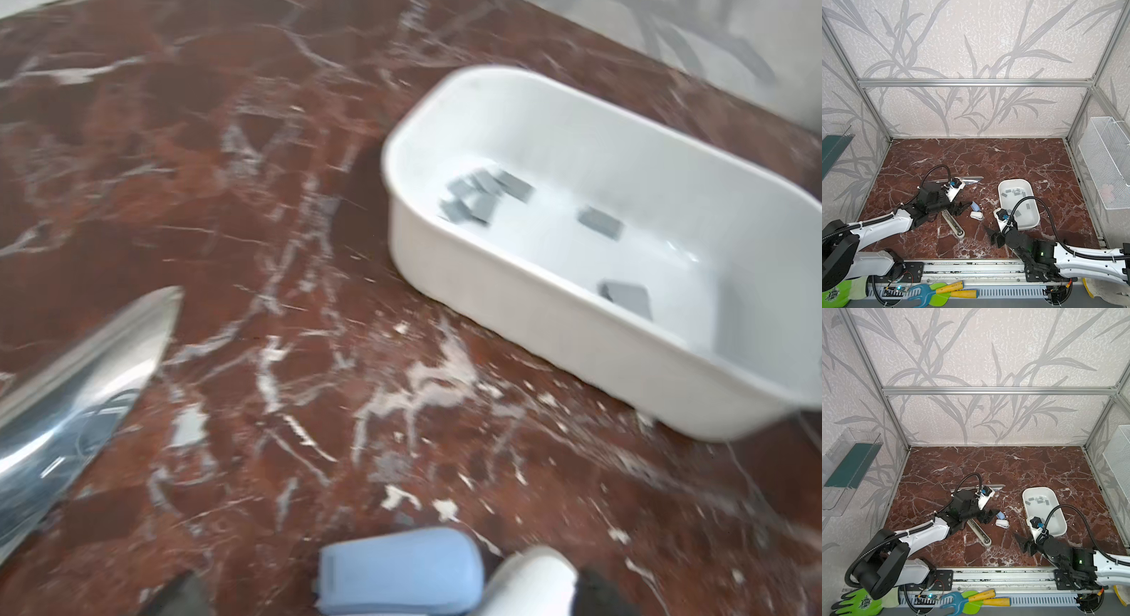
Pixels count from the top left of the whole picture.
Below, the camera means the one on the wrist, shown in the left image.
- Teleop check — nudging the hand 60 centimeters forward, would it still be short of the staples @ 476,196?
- No.
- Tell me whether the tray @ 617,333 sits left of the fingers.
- No.
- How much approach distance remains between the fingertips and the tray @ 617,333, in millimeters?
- Approx. 132 millimeters.
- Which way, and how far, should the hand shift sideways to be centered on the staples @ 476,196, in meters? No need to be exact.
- Right by 0.07 meters.
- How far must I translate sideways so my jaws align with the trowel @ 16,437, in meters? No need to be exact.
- Left by 0.15 meters.
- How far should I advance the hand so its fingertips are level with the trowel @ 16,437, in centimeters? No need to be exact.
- Approx. 10 centimeters.
